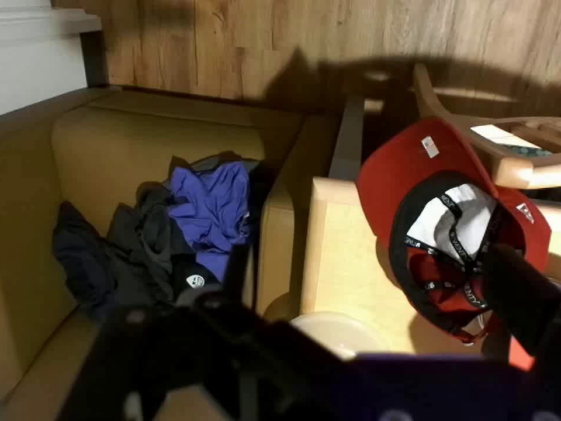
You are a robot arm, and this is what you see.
Operator: Depth estimate for the point at (556, 278), please. Round it.
Robot: About 60 centimetres.
Operator: Depth estimate for the point at (501, 93), please. Round it.
Robot: About 122 centimetres.
Operator: Depth estimate for the point at (247, 32), please. Round it.
Robot: About 128 centimetres.
Operator: Depth estimate for the point at (504, 82), please. Round it.
Robot: About 121 centimetres.
Operator: Depth estimate for the point at (30, 240), please. Round it.
Robot: About 99 centimetres.
Operator: Depth estimate for the point at (96, 38), please. Round it.
Robot: About 135 centimetres.
